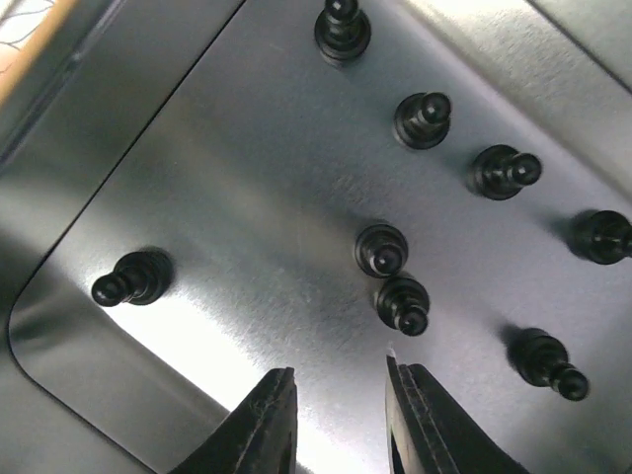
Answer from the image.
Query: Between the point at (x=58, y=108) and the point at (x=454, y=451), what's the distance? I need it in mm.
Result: Around 99 mm.
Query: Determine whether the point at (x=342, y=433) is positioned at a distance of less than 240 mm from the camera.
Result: Yes.
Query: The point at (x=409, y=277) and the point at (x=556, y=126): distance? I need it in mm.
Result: Around 62 mm.
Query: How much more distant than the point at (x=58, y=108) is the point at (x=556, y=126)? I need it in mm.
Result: Around 28 mm.
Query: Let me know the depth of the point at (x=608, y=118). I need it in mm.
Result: Around 118 mm.
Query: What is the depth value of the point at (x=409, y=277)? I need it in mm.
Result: Around 126 mm.
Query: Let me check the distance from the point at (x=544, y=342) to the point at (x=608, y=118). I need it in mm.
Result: Around 68 mm.
